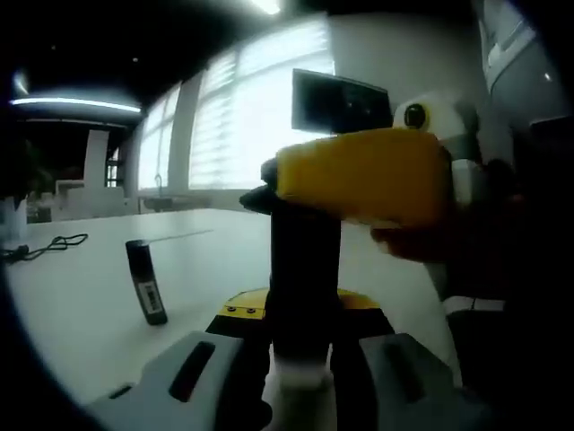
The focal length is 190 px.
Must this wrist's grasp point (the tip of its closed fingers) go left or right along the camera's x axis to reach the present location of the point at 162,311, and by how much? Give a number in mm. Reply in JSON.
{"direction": "left", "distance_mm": 123}

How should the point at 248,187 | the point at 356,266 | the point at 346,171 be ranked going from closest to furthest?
the point at 346,171, the point at 356,266, the point at 248,187

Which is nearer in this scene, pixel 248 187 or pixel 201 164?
pixel 248 187

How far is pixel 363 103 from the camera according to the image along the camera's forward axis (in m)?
0.932

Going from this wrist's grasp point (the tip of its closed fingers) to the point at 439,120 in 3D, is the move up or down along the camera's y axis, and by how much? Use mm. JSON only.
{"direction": "up", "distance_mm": 113}

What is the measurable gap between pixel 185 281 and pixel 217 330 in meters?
0.214

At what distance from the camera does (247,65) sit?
164.5cm

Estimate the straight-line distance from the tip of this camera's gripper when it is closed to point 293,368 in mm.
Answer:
60

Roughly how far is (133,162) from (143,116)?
107.3 centimetres

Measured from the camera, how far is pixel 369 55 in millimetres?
1067

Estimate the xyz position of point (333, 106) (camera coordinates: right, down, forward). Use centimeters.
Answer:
(21.1, -55.1, 90.5)

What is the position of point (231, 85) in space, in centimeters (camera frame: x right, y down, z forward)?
(-69.9, -138.7, 174.2)

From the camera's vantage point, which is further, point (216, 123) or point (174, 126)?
point (174, 126)

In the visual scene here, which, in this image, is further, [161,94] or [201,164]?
[161,94]

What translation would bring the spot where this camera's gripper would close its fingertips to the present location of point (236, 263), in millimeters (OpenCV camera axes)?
(-100, 46, 195)

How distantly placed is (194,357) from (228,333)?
2.0cm

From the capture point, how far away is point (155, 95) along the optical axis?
263.4 centimetres

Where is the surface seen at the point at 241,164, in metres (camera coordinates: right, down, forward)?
(-0.478, -0.405, 1.671)

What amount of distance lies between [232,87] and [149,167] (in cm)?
220.1

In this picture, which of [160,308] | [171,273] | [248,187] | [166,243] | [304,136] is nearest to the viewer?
[160,308]

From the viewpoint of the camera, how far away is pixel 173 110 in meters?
2.308

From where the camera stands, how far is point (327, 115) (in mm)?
908

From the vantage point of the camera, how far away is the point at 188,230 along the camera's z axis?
54.8cm

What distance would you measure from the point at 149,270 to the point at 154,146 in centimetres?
355.4

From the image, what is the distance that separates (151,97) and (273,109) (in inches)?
134.15

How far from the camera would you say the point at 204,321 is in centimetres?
14.9

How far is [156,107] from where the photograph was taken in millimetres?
2658
